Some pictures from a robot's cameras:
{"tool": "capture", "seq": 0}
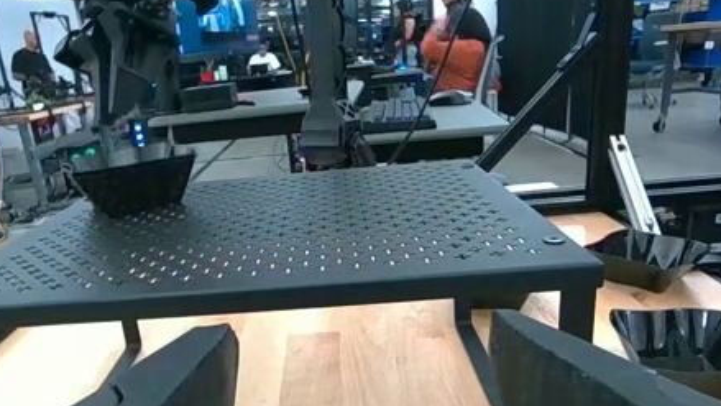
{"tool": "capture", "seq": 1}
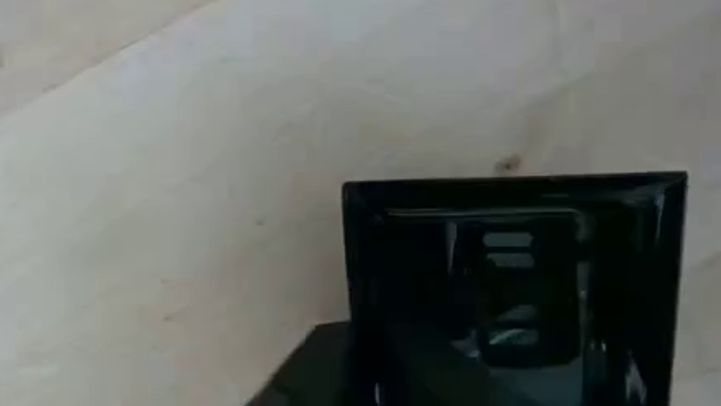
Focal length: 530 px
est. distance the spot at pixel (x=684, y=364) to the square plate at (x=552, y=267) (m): 0.047
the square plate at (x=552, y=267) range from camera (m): 0.097
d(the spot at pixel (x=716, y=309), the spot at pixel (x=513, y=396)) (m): 0.073
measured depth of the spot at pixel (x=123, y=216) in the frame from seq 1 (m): 0.102
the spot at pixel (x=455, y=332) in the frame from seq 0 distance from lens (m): 0.484
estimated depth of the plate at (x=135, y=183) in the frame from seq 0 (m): 0.358
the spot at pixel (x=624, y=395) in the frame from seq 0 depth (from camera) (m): 0.070
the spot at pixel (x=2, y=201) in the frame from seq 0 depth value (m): 3.725
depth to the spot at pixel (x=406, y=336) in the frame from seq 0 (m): 0.485
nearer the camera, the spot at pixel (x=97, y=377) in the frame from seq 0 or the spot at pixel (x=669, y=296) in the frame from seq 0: spot at pixel (x=97, y=377) in the frame from seq 0
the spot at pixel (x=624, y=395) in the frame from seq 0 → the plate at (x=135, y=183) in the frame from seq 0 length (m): 0.348
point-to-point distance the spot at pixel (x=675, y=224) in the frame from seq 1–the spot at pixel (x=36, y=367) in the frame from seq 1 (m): 0.127
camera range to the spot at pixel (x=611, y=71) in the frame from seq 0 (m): 0.758
